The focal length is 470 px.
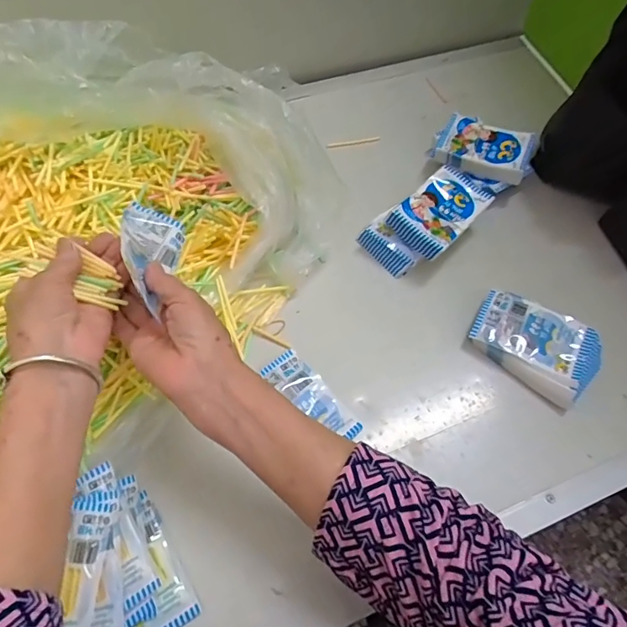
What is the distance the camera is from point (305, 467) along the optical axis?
0.304m

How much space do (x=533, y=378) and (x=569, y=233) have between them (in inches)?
8.91

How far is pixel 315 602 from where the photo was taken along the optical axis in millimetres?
362

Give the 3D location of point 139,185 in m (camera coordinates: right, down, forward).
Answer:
(-0.176, -0.130, 0.474)

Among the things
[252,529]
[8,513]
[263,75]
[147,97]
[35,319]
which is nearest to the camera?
[8,513]

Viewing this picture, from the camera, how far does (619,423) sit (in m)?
0.491

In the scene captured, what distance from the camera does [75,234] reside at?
45.7cm

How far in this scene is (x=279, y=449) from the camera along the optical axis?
0.309 metres

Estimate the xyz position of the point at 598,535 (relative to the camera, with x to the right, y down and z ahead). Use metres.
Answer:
(0.596, 0.466, 0.983)

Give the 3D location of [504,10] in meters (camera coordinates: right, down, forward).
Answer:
(0.317, -0.503, 0.773)

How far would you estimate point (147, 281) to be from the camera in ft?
1.207

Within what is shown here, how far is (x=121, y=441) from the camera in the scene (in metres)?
0.401

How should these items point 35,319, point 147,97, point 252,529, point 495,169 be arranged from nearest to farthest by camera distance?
1. point 35,319
2. point 252,529
3. point 147,97
4. point 495,169

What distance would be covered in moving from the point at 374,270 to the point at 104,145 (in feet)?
1.041

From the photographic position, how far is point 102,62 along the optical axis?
44.5 centimetres

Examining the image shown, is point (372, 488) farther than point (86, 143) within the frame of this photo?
No

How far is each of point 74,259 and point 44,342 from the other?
0.282ft

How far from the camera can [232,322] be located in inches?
18.51

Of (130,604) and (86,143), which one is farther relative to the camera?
(86,143)

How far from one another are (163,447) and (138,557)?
0.085 meters

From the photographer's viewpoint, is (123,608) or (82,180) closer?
(123,608)

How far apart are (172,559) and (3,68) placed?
16.72 inches

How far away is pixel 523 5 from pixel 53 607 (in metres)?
0.935
